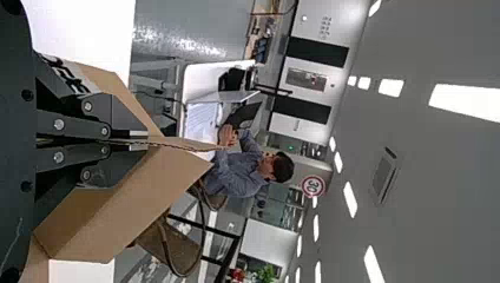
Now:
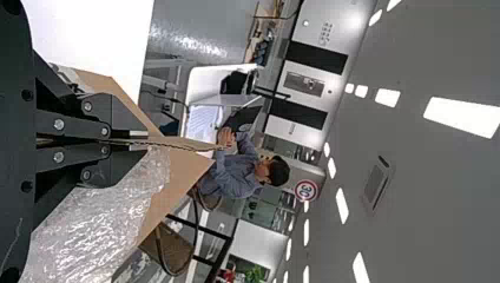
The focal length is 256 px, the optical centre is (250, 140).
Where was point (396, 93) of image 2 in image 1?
[400, 83]
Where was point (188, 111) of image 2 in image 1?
[185, 110]
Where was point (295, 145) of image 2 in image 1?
[300, 142]
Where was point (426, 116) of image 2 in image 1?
[431, 104]
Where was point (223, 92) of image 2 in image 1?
[221, 89]
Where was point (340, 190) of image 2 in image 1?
[347, 184]
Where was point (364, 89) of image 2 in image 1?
[367, 80]
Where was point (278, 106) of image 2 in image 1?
[281, 103]
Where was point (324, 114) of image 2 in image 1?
[328, 109]
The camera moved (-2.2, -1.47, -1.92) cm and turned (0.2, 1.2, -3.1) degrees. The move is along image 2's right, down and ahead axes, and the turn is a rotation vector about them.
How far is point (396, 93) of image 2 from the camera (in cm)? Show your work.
In image 1: (400, 83)
Lens distortion: small
Corrected for the turn = (400, 83) rotated by (-0.2, -1.2, 3.1) degrees = (396, 93)
Disparity in x = 396 − 396 = 0 px, too small to triangulate
Depth ≈ 445.3 cm
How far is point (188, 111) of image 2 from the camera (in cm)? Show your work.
In image 1: (185, 110)
Lens distortion: small
Corrected for the turn = (185, 110) rotated by (-0.2, -1.2, 3.1) degrees = (181, 107)
Disparity in x = 181 − 188 = -7 px, too small to triangulate
Depth ≈ 105.8 cm
